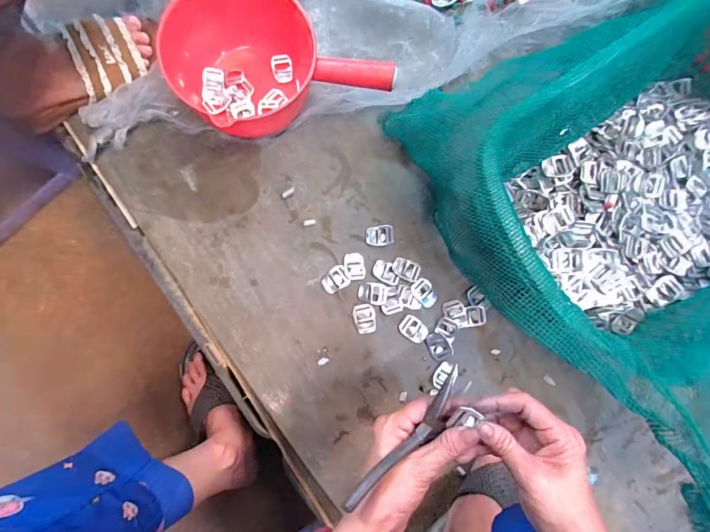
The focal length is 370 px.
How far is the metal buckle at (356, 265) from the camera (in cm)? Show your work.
Edges: (354, 252), (354, 280)
Real size ≈ 3.8 cm
Size in the image = 280 − 252 = 28 px
Distance = focal length × real size ÷ size in the image = 370 × 3.8 ÷ 28 = 50.2 cm
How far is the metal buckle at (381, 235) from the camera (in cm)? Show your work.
Edges: (364, 236), (393, 236)
Real size ≈ 4.1 cm
Size in the image = 393 − 364 = 29 px
Distance = focal length × real size ÷ size in the image = 370 × 4.1 ÷ 29 = 52.3 cm
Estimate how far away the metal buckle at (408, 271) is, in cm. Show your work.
Edges: (393, 263), (419, 276)
Real size ≈ 4.2 cm
Size in the image = √((419 − 393)² + (276 − 263)²) = 29 px
Distance = focal length × real size ÷ size in the image = 370 × 4.2 ÷ 29 = 53.6 cm
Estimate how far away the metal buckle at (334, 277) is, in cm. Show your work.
Edges: (322, 286), (345, 273)
Real size ≈ 3.7 cm
Size in the image = √((345 − 322)² + (286 − 273)²) = 26 px
Distance = focal length × real size ÷ size in the image = 370 × 3.7 ÷ 26 = 52.7 cm
